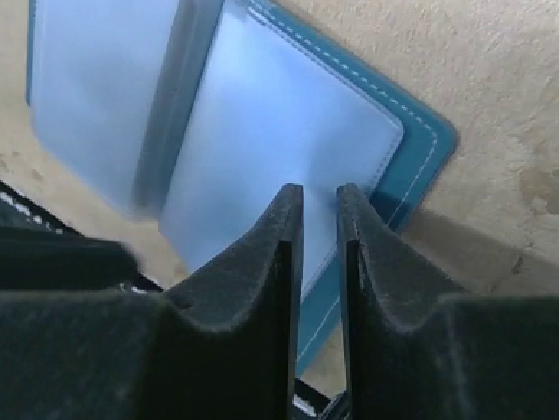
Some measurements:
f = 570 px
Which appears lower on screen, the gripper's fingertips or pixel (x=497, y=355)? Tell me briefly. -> In the picture, pixel (x=497, y=355) appears lower than the gripper's fingertips.
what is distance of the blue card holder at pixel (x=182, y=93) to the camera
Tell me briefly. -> I'd estimate 0.171 meters.
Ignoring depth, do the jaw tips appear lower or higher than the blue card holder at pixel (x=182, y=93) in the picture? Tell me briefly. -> In the picture, the jaw tips appear lower than the blue card holder at pixel (x=182, y=93).
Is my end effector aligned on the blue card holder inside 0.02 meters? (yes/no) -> No.
